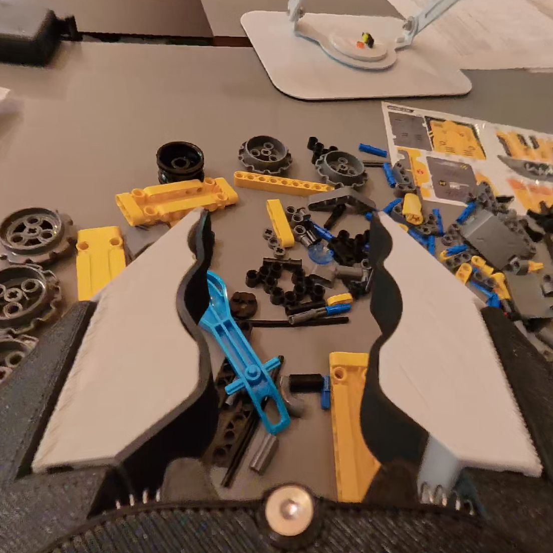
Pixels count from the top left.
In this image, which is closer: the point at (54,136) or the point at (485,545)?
the point at (485,545)
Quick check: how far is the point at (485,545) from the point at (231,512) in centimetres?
about 3.1 cm
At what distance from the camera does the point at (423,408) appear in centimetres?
about 6.9 cm
